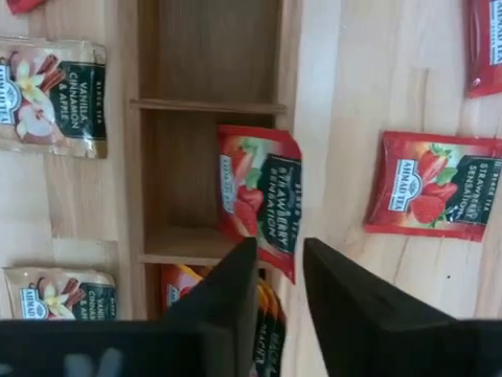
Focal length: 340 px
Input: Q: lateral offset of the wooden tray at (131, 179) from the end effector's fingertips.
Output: Left 2.6 inches.
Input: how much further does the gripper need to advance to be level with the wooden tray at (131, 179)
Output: ~2.3 inches.
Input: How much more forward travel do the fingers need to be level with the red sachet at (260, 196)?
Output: ~2.2 inches.
